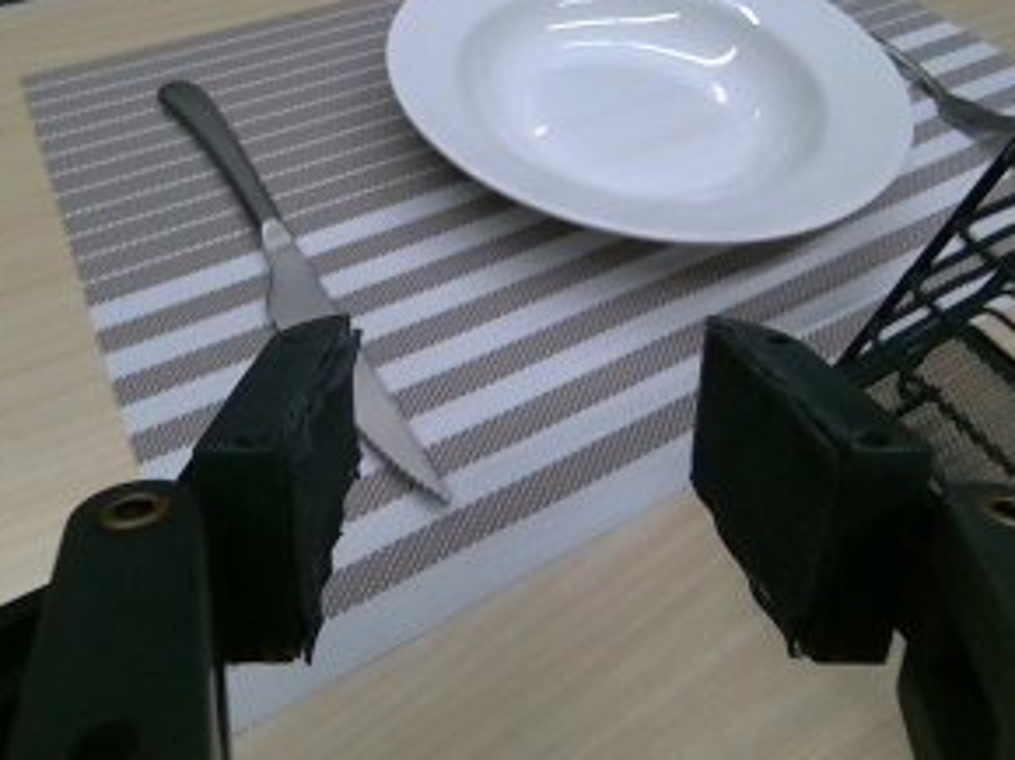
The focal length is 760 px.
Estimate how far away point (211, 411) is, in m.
0.236
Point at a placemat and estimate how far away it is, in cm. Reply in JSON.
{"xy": [530, 316], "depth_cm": 26.5}
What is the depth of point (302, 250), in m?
0.275
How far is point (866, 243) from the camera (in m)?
0.298
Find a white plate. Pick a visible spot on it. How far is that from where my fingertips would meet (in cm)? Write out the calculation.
Where the fingertips would meet: pixel (534, 383), depth ≈ 11.2 cm
White plate: pixel (649, 85), depth ≈ 34.1 cm
Ahead = object depth − fingertip depth = 34.1 − 11.2 = 22.9 cm
Right of the fingertips ≈ 7.4 cm
Down from the fingertips ≈ -12.0 cm
Distance = √(ahead² + right² + down²) = √(22.9² + 7.4² + (-12.0)²) = 26.9 cm
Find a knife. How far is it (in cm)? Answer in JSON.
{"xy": [299, 302], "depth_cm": 26.0}
